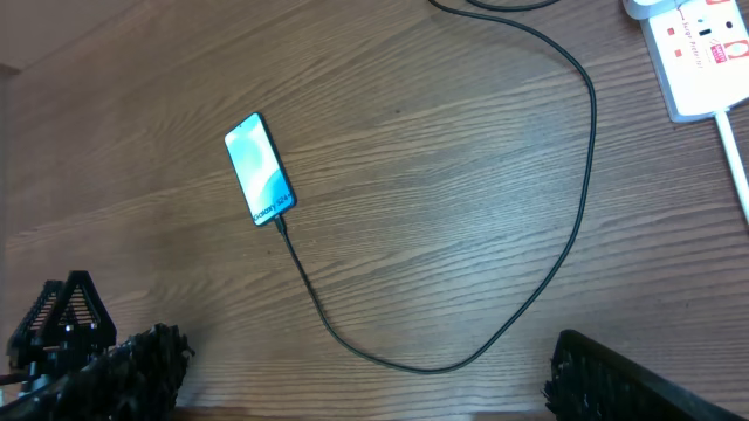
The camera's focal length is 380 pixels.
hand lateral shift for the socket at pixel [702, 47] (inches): 11.5 to the right
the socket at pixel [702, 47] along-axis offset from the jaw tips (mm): 294
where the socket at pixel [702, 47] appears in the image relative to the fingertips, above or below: above
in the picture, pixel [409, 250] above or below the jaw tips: above
